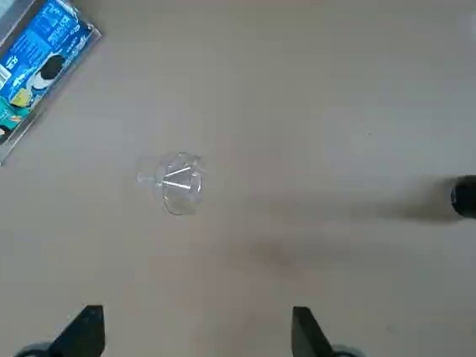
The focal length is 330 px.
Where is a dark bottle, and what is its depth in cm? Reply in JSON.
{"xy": [468, 189], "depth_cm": 60.1}
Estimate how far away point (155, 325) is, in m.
0.660
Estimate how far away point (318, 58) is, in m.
0.596
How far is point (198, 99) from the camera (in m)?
0.602
